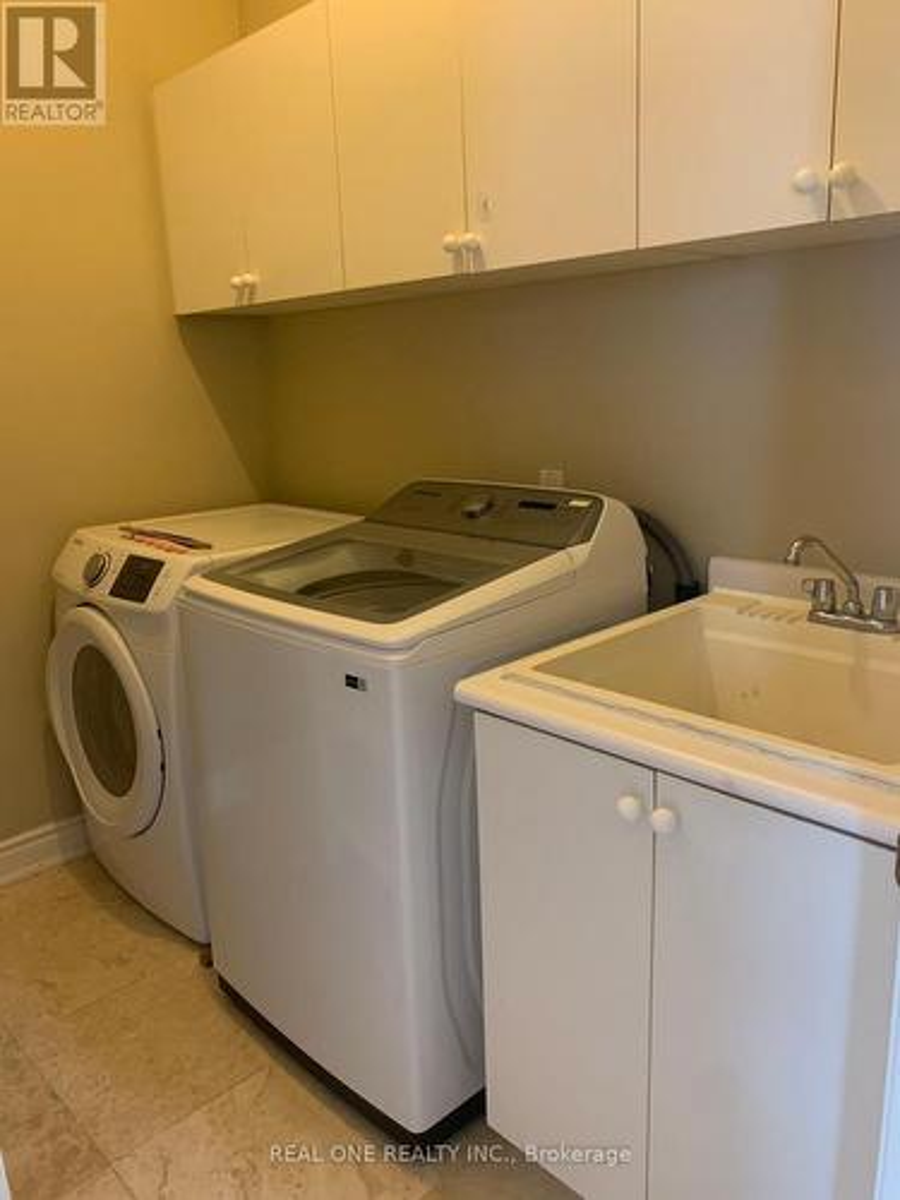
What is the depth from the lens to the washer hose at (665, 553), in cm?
190.1
